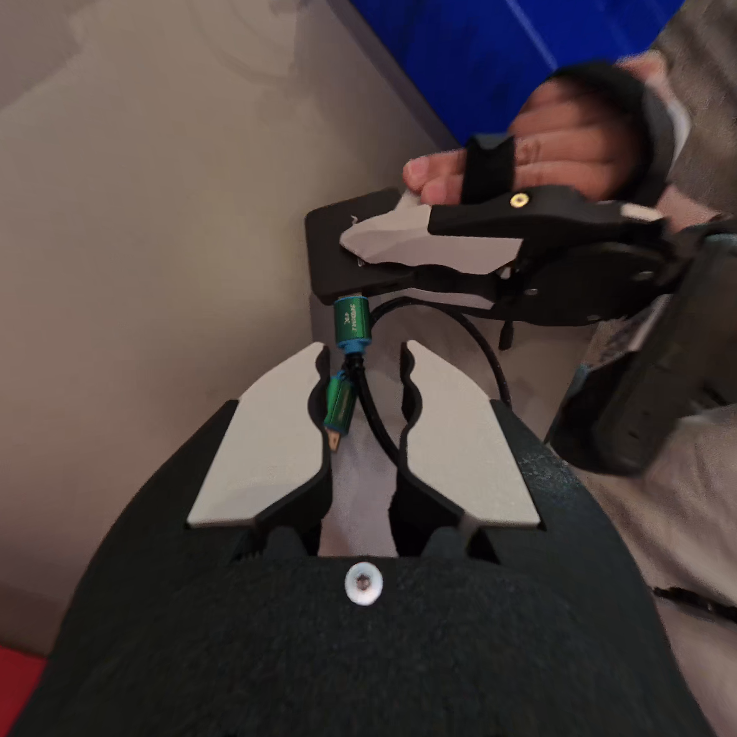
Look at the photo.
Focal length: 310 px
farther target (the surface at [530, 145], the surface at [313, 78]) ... The surface at [313, 78].
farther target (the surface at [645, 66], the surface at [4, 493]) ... The surface at [4, 493].
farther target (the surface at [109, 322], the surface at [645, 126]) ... The surface at [109, 322].
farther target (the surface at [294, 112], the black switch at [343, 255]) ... The surface at [294, 112].
